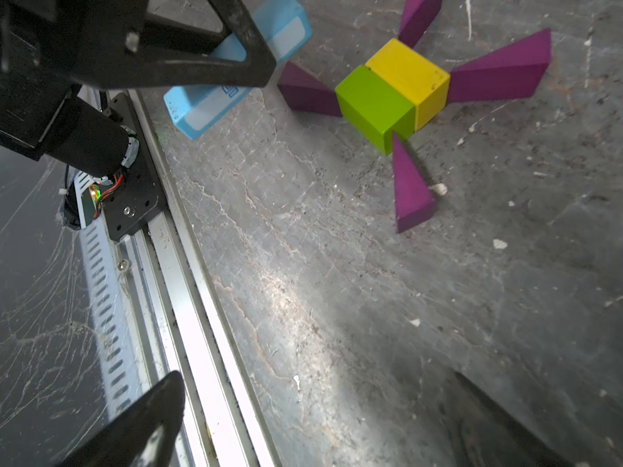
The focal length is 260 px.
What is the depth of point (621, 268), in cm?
14.7
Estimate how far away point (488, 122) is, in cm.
19.2
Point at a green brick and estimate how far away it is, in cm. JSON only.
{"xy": [375, 107], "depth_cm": 19.1}
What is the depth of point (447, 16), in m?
0.229
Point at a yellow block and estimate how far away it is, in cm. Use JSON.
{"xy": [416, 78], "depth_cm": 18.8}
